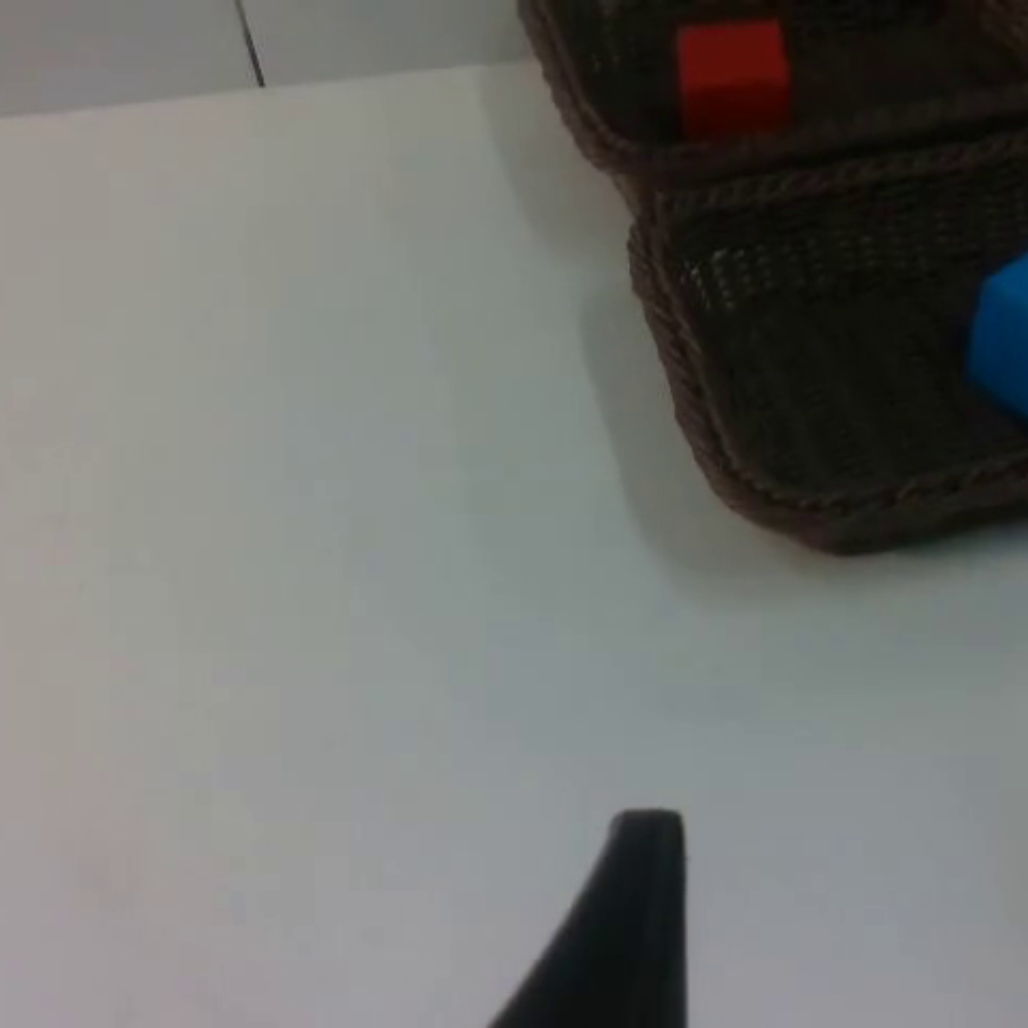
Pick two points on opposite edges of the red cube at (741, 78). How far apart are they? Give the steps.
Physical size ≈ 5.0 cm
Edge pixels: (679, 83), (788, 75)
Size in the image = √((788 - 679)² + (83 - 75)²) = 109 px
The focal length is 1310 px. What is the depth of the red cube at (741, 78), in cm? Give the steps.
Distance from the camera = focal length × physical size / size in the image = 1310 × 5.0 / 109 = 60.1 cm
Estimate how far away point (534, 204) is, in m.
0.67
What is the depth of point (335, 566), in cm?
51.5
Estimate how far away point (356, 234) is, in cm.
65.2
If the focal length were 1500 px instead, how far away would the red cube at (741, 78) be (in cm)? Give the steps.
Distance from the camera = focal length × physical size / size in the image = 1500 × 5.0 / 109 = 68.8 cm
